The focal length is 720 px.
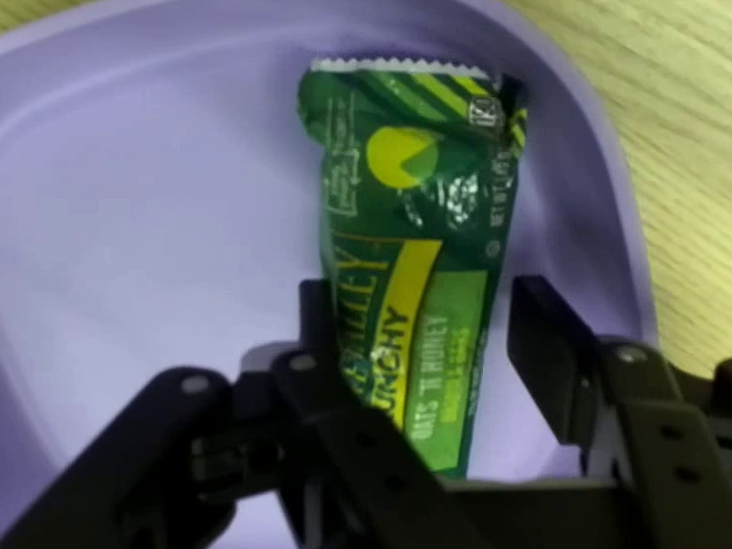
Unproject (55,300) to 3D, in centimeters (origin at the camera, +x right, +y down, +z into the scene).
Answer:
(-8.7, 0.7, 19.4)

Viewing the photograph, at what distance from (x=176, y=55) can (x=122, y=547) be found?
0.117m

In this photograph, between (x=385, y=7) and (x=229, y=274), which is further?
(x=229, y=274)

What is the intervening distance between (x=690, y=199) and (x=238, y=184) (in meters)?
0.108

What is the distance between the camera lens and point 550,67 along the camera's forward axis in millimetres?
145

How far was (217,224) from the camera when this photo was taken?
0.183m

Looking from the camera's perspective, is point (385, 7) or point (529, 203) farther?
point (529, 203)

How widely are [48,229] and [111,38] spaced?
0.191ft

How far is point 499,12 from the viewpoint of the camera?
0.139m

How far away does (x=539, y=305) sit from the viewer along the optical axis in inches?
6.02

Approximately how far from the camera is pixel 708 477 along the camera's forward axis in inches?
3.59

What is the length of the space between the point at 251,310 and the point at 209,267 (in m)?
0.017

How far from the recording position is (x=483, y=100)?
5.71 inches

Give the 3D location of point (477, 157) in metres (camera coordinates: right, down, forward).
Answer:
(0.022, -0.024, 0.145)

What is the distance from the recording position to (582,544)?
0.290 feet

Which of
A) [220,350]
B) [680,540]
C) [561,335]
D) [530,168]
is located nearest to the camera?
[680,540]

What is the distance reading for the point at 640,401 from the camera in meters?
0.109

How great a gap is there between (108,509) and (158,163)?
0.351 feet

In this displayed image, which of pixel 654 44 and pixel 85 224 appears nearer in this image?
pixel 654 44

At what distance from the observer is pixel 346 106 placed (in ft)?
0.474

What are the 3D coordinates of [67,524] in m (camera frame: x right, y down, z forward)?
(-0.036, 0.030, 0.085)

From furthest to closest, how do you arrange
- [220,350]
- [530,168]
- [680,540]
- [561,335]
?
[220,350], [530,168], [561,335], [680,540]

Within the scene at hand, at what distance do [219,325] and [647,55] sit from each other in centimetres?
12.4
